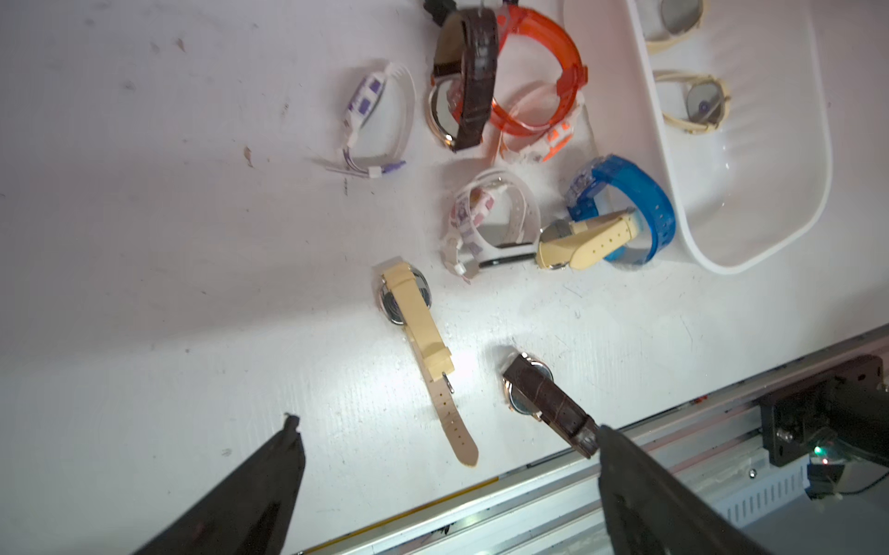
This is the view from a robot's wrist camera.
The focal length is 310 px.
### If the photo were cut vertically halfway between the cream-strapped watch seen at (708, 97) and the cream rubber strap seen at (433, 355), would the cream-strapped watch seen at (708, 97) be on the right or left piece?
right

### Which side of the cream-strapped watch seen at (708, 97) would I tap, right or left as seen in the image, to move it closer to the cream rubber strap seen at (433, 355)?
right

